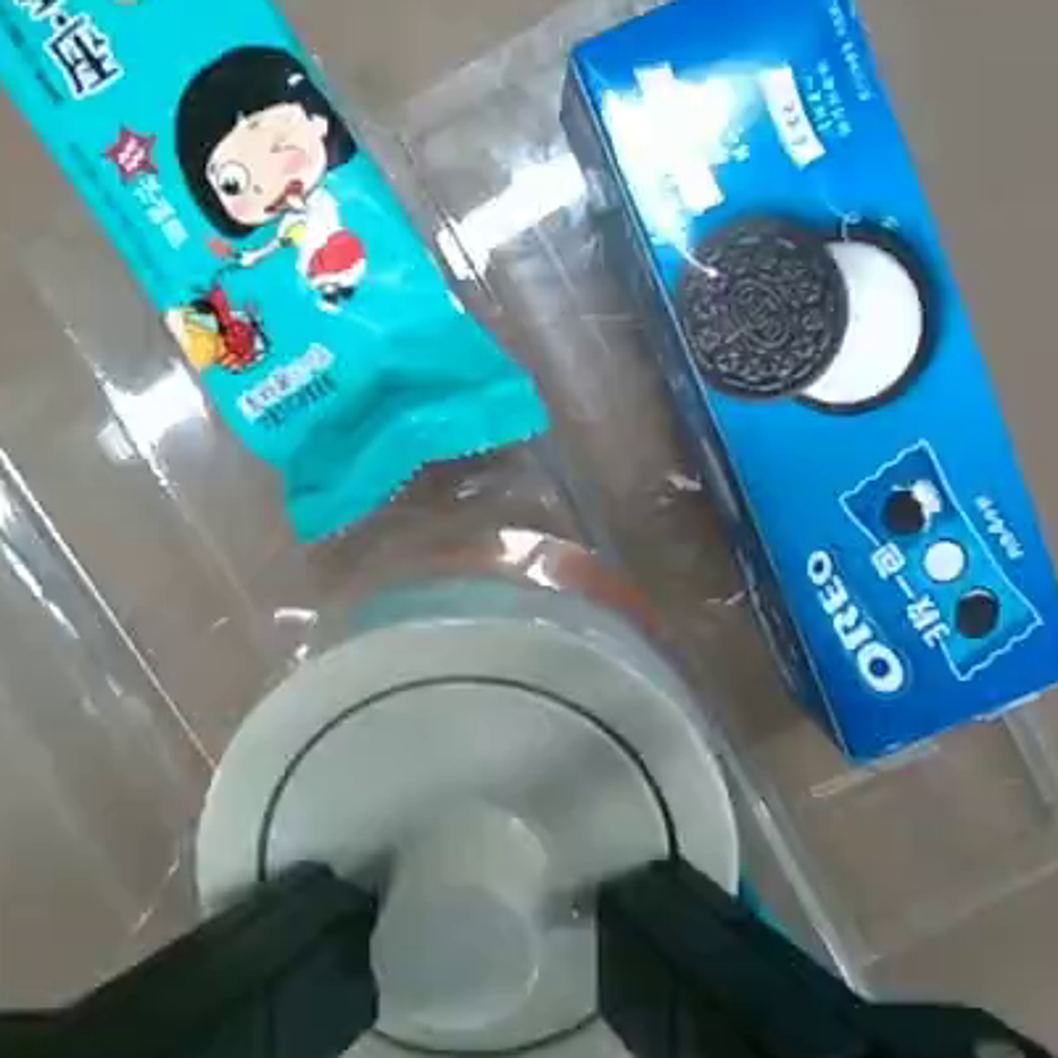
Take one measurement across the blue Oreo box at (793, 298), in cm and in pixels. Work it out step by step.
Physical span ≈ 17.1 cm
Edge pixels: (683, 0), (951, 723)
Span in the image = √((951 − 683)² + (723 − 0)²) = 771 px
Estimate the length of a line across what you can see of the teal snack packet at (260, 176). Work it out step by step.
Physical span ≈ 4.5 cm
Edge pixels: (126, 262), (344, 123)
Span in the image = √((344 − 126)² + (262 − 123)²) = 259 px
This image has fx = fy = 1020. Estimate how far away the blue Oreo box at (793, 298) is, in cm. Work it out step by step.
Distance = focal length × physical span / span in the image = 1020 × 17.1 / 771 = 22.6 cm
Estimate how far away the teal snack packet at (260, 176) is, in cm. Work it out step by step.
Distance = focal length × physical span / span in the image = 1020 × 4.5 / 259 = 17.7 cm
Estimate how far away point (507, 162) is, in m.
0.29
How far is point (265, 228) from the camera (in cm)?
17.4
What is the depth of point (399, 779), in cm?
13.9
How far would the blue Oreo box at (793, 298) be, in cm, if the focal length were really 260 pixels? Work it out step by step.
Distance = focal length × physical span / span in the image = 260 × 17.1 / 771 = 5.8 cm
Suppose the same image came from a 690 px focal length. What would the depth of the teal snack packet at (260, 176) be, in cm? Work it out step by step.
Distance = focal length × physical span / span in the image = 690 × 4.5 / 259 = 12.0 cm
